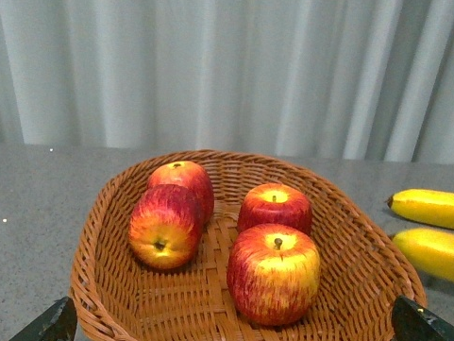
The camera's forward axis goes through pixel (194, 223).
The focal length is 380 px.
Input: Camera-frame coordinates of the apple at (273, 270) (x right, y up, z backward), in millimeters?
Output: 53, -31, -252
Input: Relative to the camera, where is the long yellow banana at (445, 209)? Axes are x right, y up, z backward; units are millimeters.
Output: 294, 17, -438
